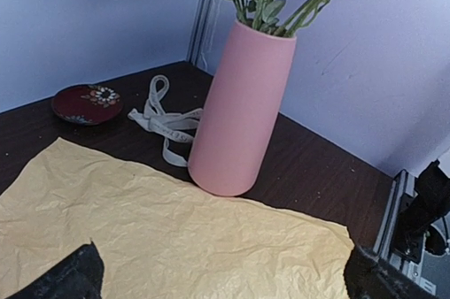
Sideways distance, fingertips to the pink vase at (x=245, y=94) in centimetres?
2.8 cm to the right, approximately.

How far does the pink vase at (x=245, y=94) lie from the point of view of this shot in centimetres?
38.8 cm, roughly.

